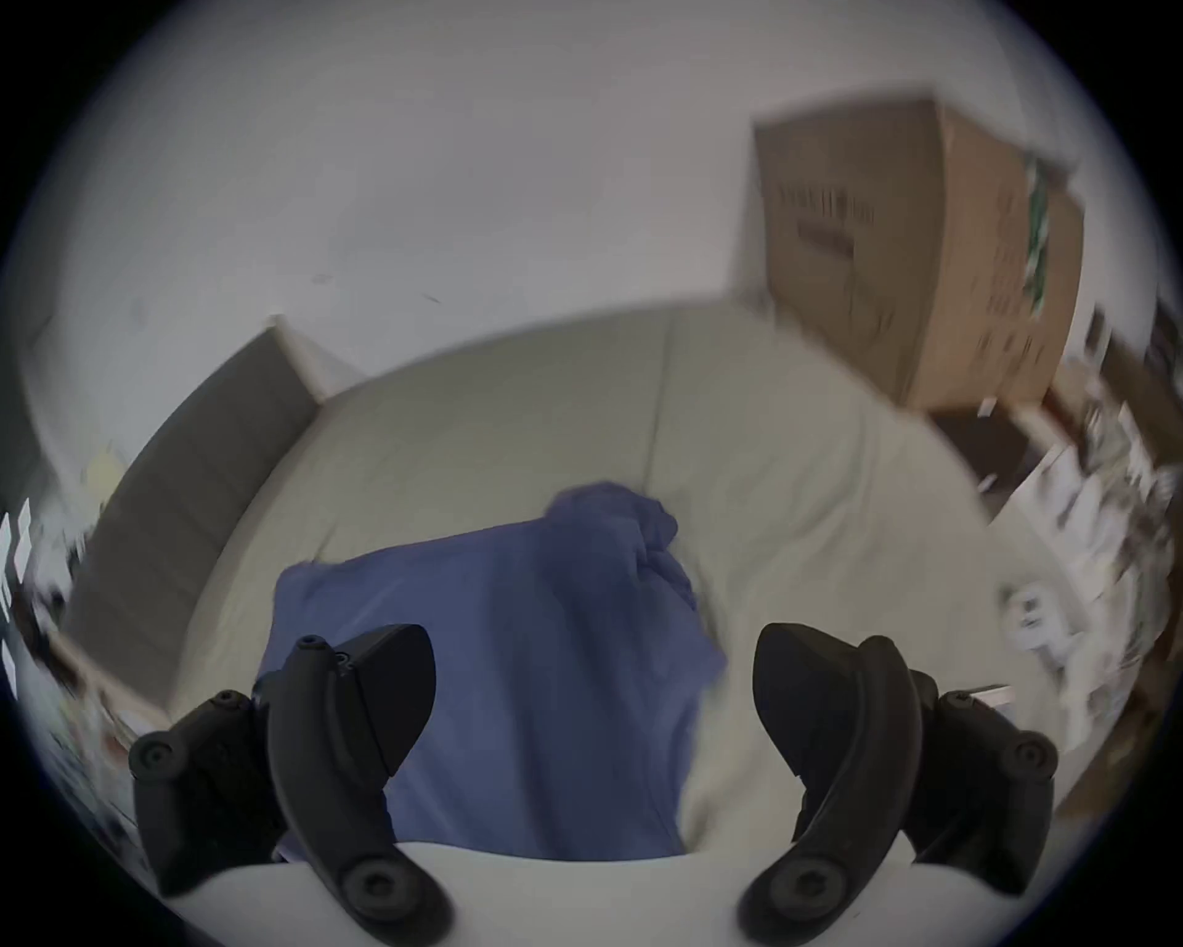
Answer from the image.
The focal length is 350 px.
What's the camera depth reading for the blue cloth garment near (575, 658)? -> It's roughly 0.263 m from the lens.
